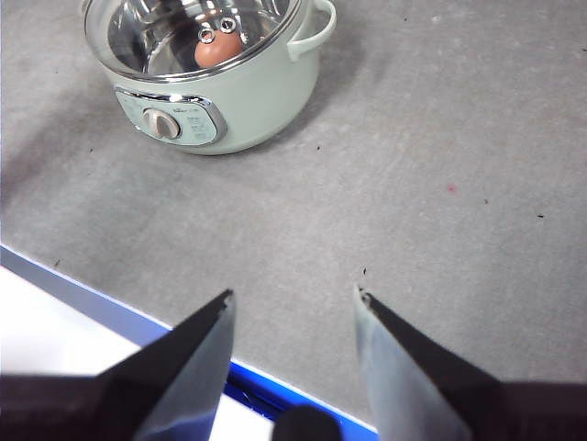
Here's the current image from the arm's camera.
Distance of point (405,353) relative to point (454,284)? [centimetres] That's roughly 33.2 cm.
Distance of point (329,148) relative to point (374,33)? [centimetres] That's roughly 19.4 cm.
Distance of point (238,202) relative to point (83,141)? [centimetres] That's roughly 24.0 cm.
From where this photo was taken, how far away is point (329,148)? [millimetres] Close to 490 mm.
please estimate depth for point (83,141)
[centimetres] 54.6 cm from the camera.
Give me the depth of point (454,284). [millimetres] 397 mm, roughly.
